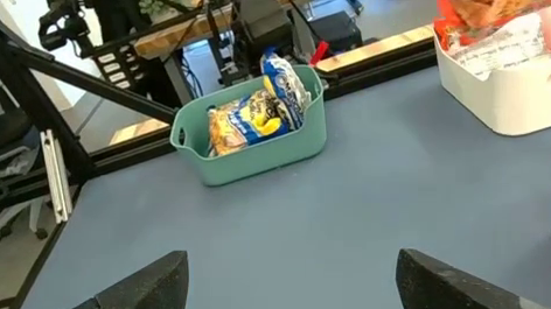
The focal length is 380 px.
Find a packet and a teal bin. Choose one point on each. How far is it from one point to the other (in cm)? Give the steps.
Packet: pixel (249, 120), depth ≈ 48.4 cm
Teal bin: pixel (280, 151), depth ≈ 48.4 cm
Offset across the image ≈ 5.5 cm
Depth offset = 48.4 − 48.4 = 0.0 cm
Distance = √(offset across the image² + depth offset²) = √(5.5² + 0.0²) = 5.5 cm
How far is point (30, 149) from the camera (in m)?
2.064
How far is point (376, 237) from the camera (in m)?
0.369
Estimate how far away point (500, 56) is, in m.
0.461
